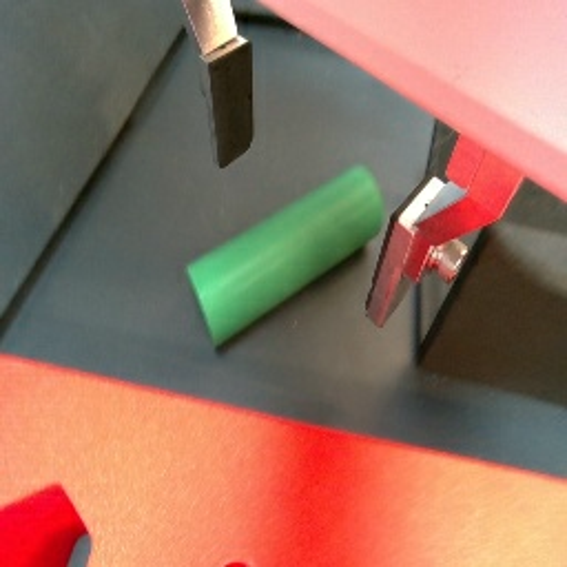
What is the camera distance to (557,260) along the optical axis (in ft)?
0.61

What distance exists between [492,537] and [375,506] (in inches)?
1.24

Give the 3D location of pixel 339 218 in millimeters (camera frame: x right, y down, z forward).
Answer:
(31, -25, 172)

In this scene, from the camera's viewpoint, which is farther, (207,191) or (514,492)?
(207,191)

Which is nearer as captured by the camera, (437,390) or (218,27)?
(218,27)

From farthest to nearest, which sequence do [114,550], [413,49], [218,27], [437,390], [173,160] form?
[173,160], [437,390], [218,27], [114,550], [413,49]

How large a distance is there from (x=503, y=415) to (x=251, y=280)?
125 millimetres

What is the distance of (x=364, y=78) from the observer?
27.6cm

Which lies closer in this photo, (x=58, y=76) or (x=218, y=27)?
(x=218, y=27)

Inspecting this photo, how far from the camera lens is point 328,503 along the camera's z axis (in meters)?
0.10

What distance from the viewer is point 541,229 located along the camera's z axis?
0.639 feet

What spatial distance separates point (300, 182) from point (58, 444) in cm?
16.9

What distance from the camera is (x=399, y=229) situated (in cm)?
9.9

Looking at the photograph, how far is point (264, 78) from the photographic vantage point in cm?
27.7

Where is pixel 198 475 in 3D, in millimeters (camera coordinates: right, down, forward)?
(-23, 41, 101)

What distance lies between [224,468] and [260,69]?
0.823ft

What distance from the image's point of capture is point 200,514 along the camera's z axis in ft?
0.32

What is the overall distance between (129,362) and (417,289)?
15.2 cm

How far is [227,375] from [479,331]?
0.365 feet

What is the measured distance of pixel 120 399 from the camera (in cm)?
11.1

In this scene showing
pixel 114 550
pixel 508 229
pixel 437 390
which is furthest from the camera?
pixel 508 229

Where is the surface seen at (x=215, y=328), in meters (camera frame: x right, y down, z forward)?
(-0.027, 0.014, 0.155)

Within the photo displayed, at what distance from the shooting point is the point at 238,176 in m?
0.23
